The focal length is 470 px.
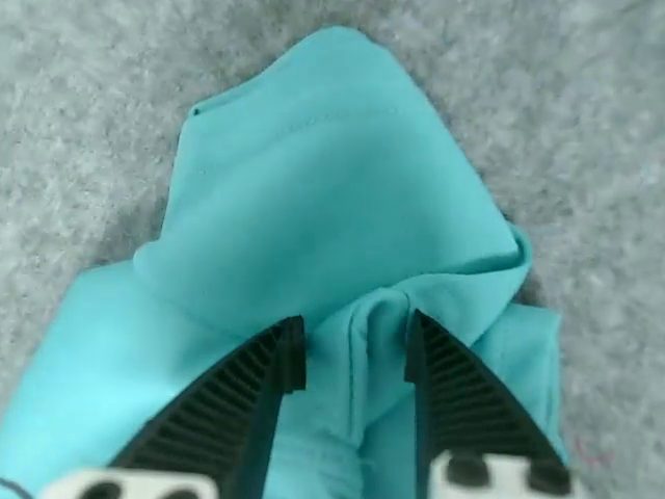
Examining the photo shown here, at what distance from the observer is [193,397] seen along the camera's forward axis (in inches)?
3.74

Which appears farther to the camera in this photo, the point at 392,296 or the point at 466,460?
the point at 392,296

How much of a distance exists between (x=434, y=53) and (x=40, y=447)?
14.9cm

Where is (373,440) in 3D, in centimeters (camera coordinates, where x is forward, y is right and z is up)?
(12.4, 1.1, -5.0)

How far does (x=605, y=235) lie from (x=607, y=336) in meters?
0.028

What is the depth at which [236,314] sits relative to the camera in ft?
0.416

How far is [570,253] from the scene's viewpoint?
130 mm

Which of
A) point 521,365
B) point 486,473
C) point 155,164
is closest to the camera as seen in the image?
point 486,473

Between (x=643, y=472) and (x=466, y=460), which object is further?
(x=643, y=472)

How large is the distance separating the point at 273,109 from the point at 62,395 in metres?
0.093

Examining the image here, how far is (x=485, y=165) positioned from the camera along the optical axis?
0.131 m

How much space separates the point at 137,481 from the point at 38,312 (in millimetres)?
108

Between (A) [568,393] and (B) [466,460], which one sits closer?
(B) [466,460]

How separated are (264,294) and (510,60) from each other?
92 mm

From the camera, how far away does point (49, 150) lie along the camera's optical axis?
0.484ft

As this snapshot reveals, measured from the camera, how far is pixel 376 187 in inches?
4.88

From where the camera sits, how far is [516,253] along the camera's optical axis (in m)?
0.122

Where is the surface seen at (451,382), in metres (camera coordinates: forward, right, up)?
(0.098, 0.025, -0.027)

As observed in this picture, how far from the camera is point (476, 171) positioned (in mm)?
131

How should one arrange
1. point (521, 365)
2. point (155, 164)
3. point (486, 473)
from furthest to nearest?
1. point (155, 164)
2. point (521, 365)
3. point (486, 473)

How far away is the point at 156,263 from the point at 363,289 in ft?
0.182

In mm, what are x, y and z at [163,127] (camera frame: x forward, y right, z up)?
(142, -51, 37)

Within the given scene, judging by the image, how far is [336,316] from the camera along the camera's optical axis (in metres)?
0.125
